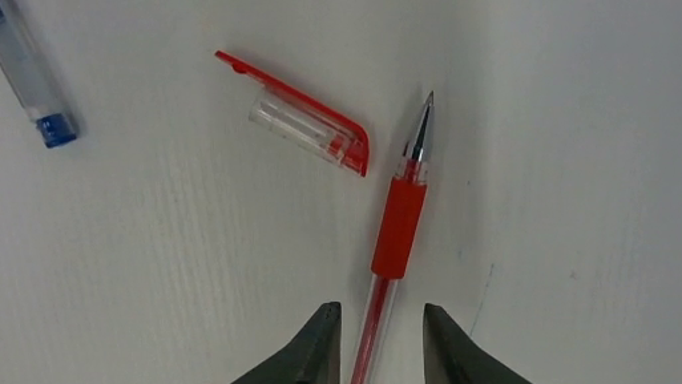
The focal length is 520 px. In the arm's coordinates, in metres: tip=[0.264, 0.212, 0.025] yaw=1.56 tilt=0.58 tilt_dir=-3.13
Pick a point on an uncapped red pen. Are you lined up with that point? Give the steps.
Uncapped red pen: pixel (399, 211)
Where the gripper would land: (383, 297)
Error right in the image ≈ 0.005 m
Error up in the image ≈ 0.028 m
Image right, in the arm's axes = (cos(yaw), sin(yaw)) = (cos(1.56), sin(1.56)) = (0.011, 1.000)
Image up, in the arm's axes = (-sin(yaw), cos(yaw)) = (-1.000, 0.011)
Move = error right × image right + error up × image up = 0.005 × (0.011, 1.000) + 0.028 × (-1.000, 0.011) = (-0.028, 0.005) m
Goal = tip + move = (0.264, 0.212) + (-0.028, 0.005) = (0.236, 0.217) m
Distance to move = √((-0.028)² + 0.005²) = 0.028 m
Lined up (within 0.02 m)? 0.028 ≥ 0.02, so no
